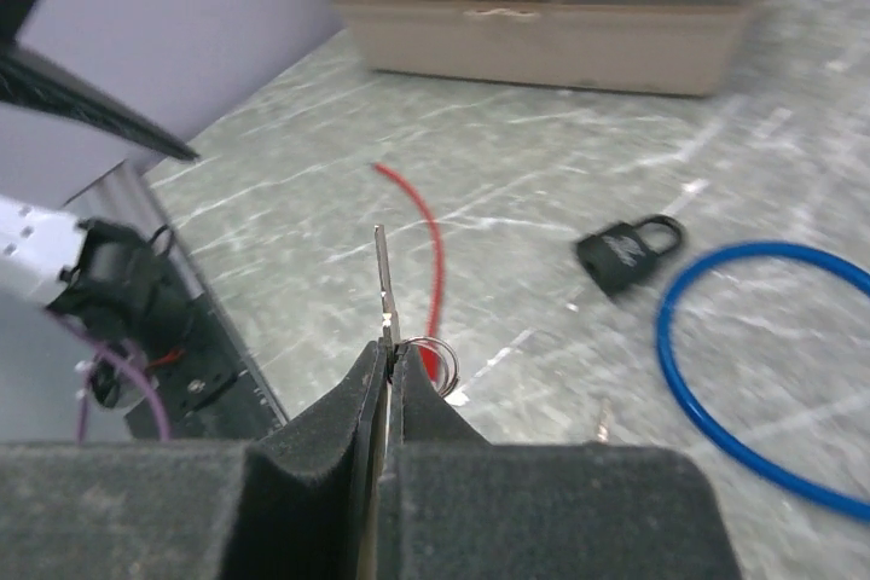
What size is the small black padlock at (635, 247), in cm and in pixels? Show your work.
Actual size: about 9.2 cm
Opposite edges: (588, 272), (681, 225)
Size in the image = sqrt((681 - 588)^2 + (272 - 225)^2) = 104 px
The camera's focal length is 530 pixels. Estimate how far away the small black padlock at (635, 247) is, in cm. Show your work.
Depth = focal length * actual size / size in the image = 530 * 9.2 / 104 = 46.9 cm
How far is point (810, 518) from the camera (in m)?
0.345
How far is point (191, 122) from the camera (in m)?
0.717
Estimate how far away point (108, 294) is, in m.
0.424
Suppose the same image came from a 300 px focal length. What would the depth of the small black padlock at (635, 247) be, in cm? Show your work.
Depth = focal length * actual size / size in the image = 300 * 9.2 / 104 = 26.5 cm
